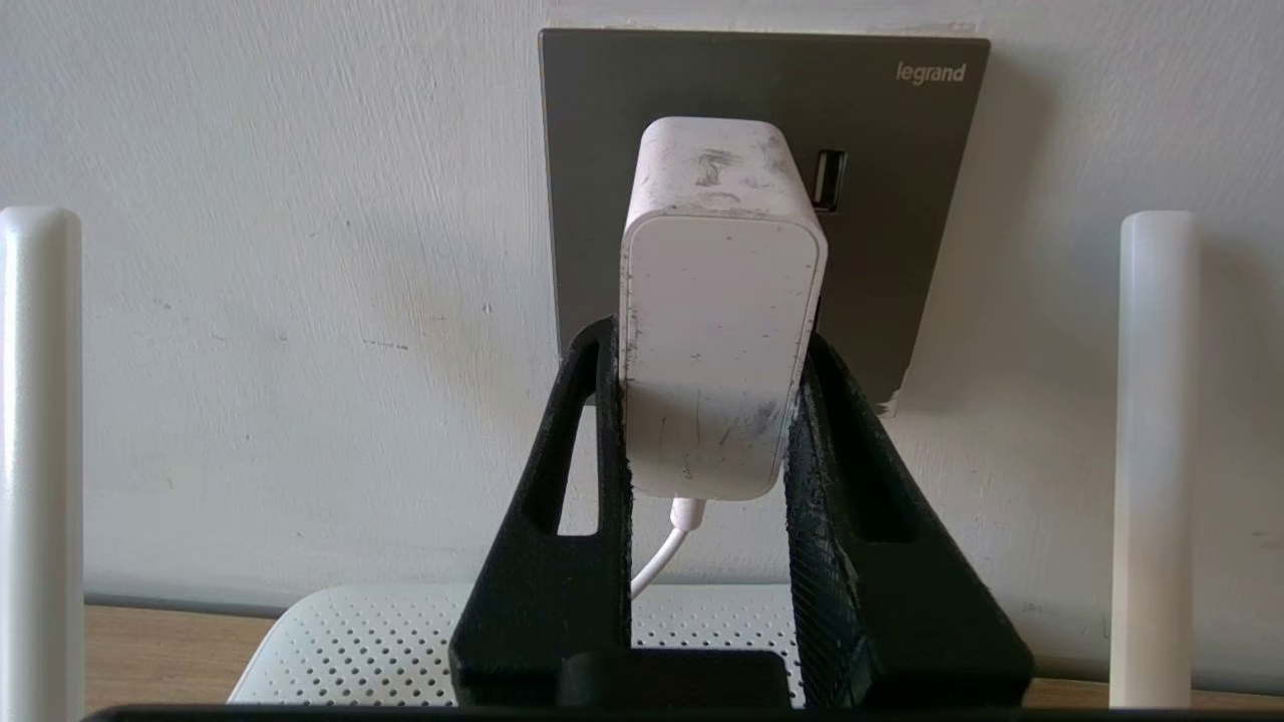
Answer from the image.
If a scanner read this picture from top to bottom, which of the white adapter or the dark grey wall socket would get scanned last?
the white adapter
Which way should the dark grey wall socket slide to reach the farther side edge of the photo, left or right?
left
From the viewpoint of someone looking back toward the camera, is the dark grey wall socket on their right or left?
left
